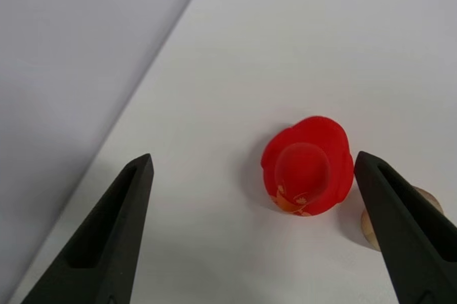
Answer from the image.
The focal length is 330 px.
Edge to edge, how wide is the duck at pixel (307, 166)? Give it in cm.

5

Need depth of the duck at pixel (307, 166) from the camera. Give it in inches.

6

